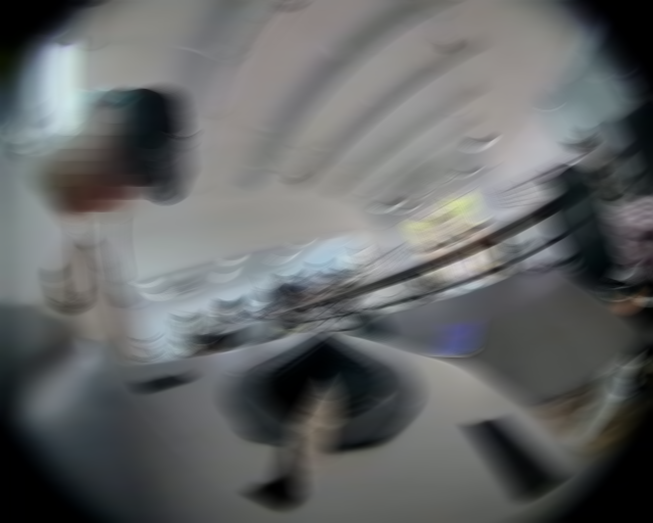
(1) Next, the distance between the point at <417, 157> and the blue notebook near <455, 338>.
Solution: Around 5.98 meters.
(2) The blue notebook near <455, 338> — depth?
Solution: Around 0.50 meters.
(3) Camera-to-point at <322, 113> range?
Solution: Around 2.19 meters.
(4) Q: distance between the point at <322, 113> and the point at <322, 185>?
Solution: Around 2.51 meters.
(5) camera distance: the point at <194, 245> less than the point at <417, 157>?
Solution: Yes.
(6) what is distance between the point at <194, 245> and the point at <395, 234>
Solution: Around 7.57 meters.
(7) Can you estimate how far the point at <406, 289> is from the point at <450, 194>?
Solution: Around 5.24 meters.
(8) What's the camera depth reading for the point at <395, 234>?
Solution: Around 7.20 meters.
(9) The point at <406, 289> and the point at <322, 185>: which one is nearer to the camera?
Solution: The point at <322, 185>.
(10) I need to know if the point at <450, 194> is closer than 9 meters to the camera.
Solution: Yes.
